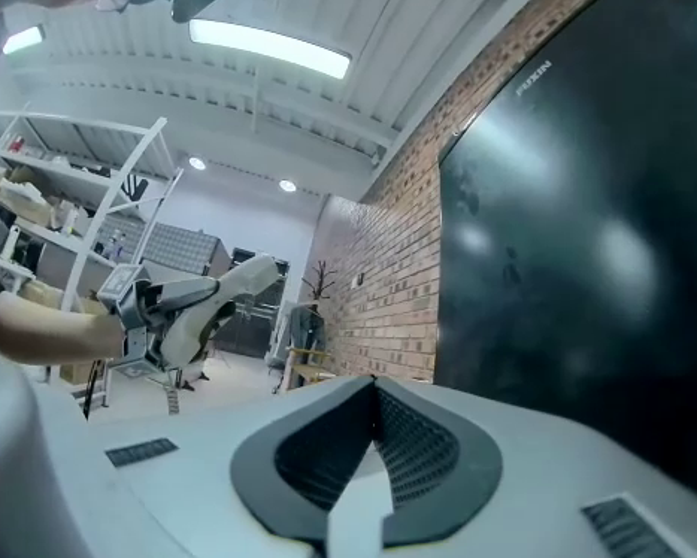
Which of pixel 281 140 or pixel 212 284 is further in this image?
pixel 281 140

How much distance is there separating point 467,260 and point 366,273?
1.47m

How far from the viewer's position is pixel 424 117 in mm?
1344

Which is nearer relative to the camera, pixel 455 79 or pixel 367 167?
pixel 455 79

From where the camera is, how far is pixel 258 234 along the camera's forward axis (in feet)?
16.41

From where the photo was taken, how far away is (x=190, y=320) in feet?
0.91

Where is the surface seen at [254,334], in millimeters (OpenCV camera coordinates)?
(-2343, 1386, 5455)

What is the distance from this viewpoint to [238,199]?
16.125ft

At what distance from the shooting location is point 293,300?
16.813 ft

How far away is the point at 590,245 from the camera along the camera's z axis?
0.10 meters

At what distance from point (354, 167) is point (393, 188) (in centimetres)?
86.2

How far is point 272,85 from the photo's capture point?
5.391 ft

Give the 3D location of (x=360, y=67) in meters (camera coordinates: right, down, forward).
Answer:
(0.038, -1.729, 1.427)

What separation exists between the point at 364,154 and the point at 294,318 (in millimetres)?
1904

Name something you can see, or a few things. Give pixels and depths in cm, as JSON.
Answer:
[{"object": "lifted handset", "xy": [238, 285], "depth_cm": 31.4}]

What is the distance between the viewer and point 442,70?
4.155 feet

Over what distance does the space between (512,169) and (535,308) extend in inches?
5.47

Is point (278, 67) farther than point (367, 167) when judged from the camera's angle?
No
